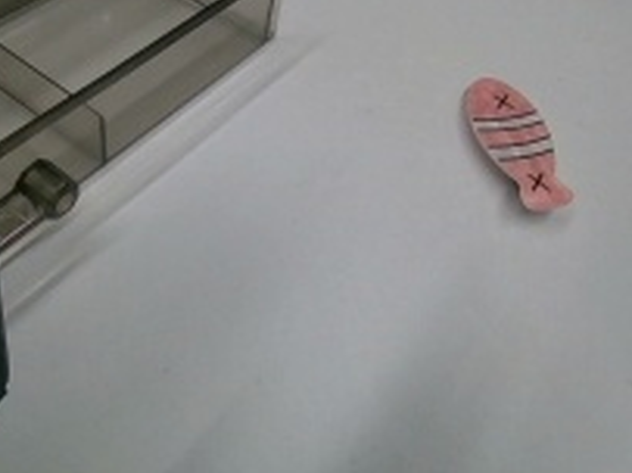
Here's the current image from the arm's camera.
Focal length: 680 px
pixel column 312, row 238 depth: 179 millimetres
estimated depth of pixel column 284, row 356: 157 millimetres
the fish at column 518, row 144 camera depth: 203 millimetres
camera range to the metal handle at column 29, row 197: 151 millimetres
